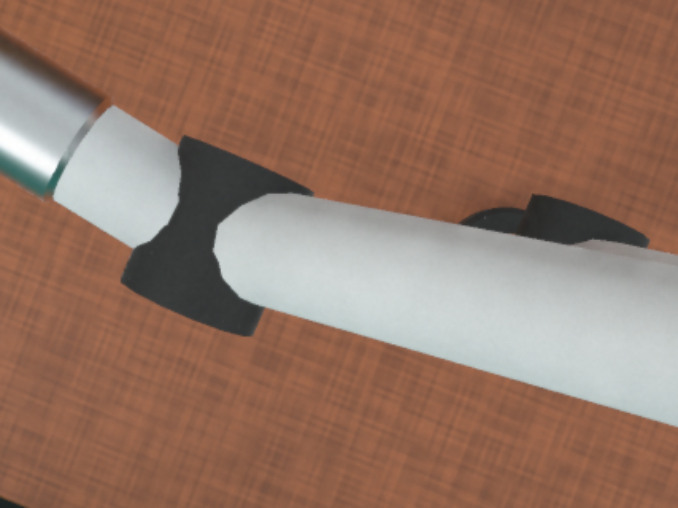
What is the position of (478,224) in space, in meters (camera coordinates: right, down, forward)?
(0.095, -0.020, 0.639)

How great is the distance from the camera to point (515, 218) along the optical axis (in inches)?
25.18

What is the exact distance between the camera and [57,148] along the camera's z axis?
0.378m

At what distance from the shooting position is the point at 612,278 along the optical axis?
30.1 cm

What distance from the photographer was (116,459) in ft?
2.193

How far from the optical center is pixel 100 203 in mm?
389

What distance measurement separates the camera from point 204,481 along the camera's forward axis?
0.671 metres

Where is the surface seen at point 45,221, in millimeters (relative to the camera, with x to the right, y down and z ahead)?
(-215, -24, 663)

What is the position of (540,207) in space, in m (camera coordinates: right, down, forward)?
(0.104, -0.025, 0.487)

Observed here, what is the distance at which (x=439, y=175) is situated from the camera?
672 millimetres

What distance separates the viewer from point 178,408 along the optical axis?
2.195ft

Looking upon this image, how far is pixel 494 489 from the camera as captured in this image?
26.69 inches
